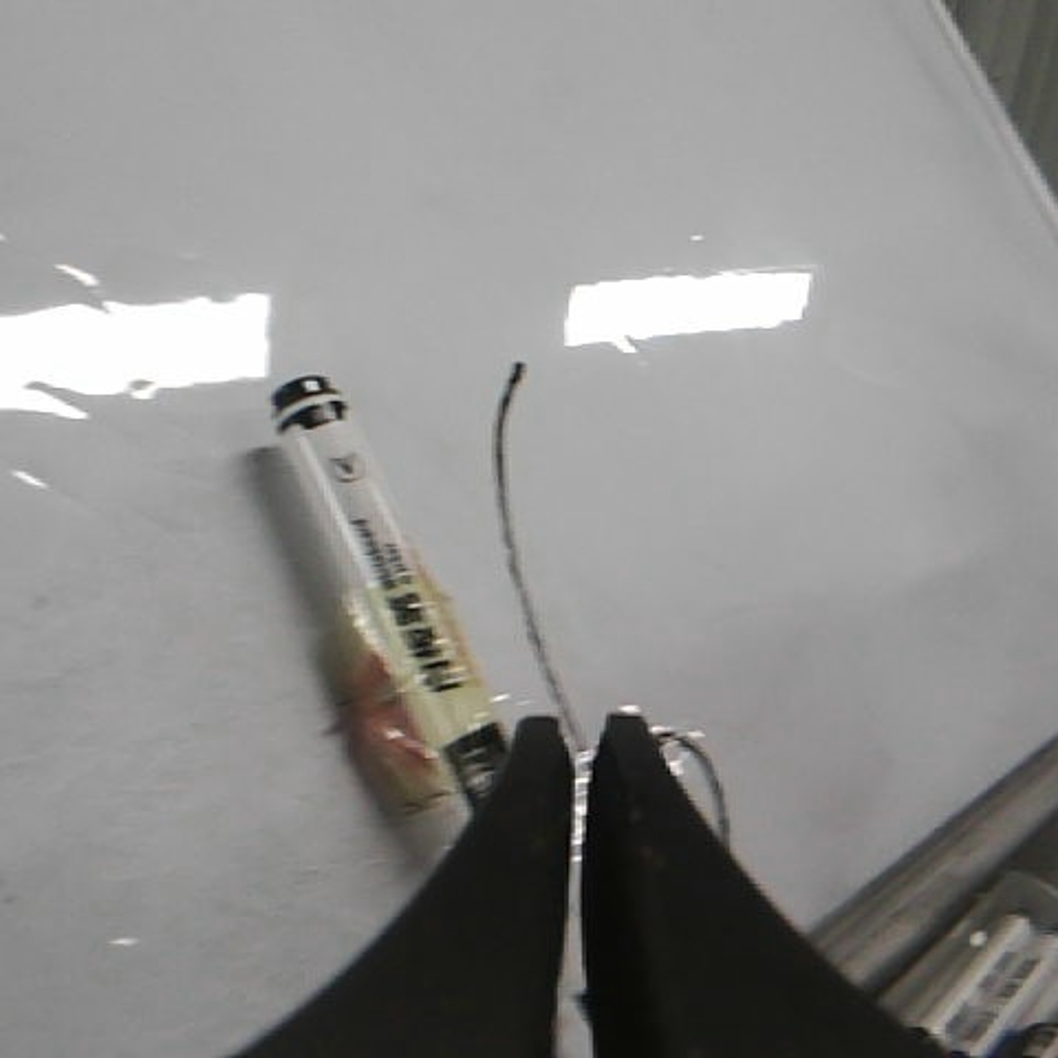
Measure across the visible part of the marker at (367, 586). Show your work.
True size ≈ 8.8 cm
Opposite edges: (280, 388), (458, 789)
Apparent size = √((458 − 280)² + (789 − 388)²) = 439 px
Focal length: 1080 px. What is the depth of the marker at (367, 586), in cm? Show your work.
Distance from the camera = focal length × true size / apparent size = 1080 × 8.8 / 439 = 21.6 cm
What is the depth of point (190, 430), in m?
0.228
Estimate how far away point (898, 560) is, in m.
0.378
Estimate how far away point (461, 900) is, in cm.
7.8
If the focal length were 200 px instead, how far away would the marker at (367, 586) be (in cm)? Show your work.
Distance from the camera = focal length × true size / apparent size = 200 × 8.8 / 439 = 4.0 cm
